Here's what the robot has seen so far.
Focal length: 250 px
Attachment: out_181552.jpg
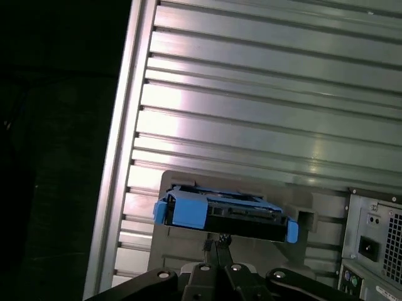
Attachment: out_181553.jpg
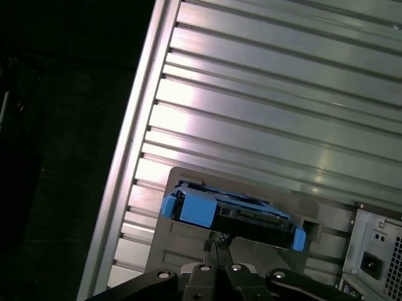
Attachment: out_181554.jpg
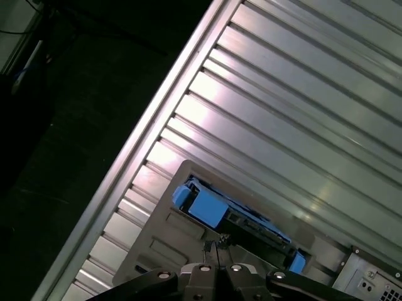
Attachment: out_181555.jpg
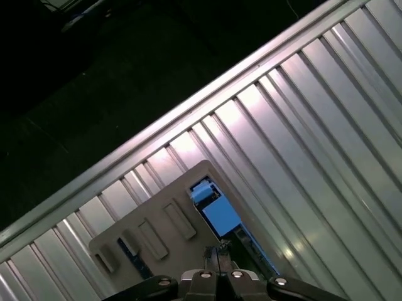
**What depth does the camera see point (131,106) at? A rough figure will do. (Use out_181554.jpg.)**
around 117 cm

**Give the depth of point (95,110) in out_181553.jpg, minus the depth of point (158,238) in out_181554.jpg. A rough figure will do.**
85 cm

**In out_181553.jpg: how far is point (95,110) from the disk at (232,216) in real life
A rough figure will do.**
around 116 cm

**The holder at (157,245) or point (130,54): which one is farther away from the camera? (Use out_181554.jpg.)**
point (130,54)

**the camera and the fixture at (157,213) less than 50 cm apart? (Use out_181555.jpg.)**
yes

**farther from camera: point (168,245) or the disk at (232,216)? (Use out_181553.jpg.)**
point (168,245)

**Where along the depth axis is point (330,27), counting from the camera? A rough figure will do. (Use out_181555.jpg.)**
around 36 cm

